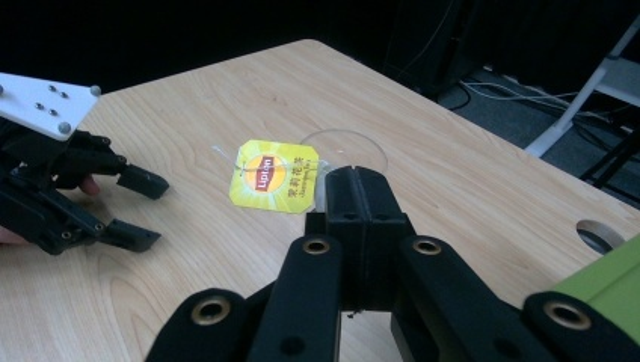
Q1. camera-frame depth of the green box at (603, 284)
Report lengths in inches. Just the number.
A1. 6.0

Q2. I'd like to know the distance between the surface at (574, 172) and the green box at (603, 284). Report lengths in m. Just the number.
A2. 1.580

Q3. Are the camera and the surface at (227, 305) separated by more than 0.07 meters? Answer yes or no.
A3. No

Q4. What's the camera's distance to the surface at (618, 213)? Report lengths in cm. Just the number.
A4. 38.0

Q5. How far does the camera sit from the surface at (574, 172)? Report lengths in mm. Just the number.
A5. 1400

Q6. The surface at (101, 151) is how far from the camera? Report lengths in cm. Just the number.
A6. 28.9

